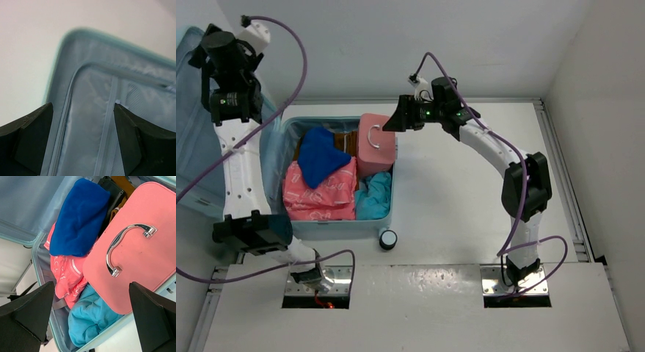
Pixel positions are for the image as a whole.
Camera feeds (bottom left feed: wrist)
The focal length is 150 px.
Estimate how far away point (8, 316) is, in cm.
6.9
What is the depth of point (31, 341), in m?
0.094
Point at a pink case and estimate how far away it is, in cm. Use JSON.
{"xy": [160, 238], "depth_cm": 20.5}
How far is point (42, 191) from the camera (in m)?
0.493
